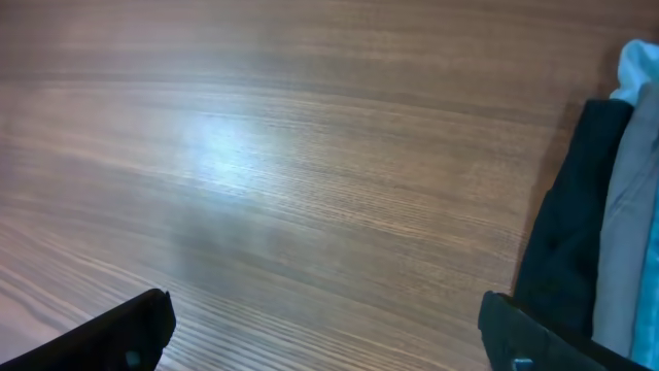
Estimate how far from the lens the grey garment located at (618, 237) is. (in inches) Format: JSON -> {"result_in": 11.2}
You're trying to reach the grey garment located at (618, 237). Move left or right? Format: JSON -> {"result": "right"}
